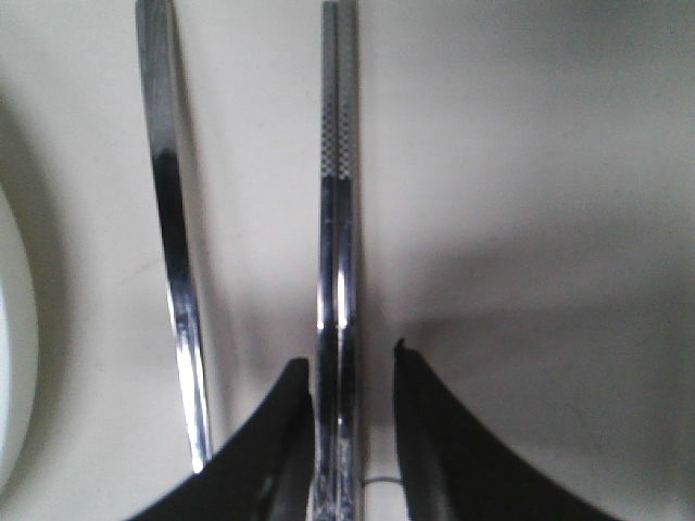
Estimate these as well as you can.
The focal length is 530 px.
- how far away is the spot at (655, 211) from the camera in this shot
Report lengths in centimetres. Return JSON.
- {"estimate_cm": 11.8}
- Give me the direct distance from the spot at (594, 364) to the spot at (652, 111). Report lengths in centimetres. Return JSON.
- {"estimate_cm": 5.8}
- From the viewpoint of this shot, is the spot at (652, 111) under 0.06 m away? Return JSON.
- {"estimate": false}
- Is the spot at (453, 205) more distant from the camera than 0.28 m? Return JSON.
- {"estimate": false}
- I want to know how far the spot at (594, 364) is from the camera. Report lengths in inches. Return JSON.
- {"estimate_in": 4.9}
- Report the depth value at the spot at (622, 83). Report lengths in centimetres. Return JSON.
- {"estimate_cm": 11.7}
